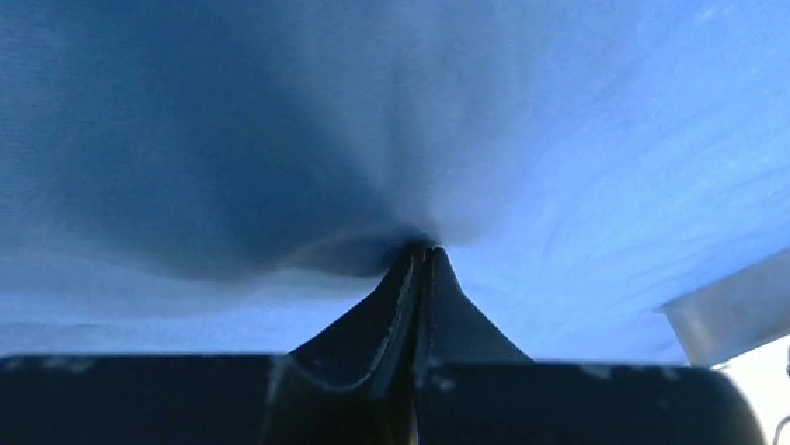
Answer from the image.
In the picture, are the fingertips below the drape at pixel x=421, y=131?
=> Yes.
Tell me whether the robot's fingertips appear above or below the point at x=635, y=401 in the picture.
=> Above.
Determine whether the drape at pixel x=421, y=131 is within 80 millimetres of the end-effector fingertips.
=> Yes.
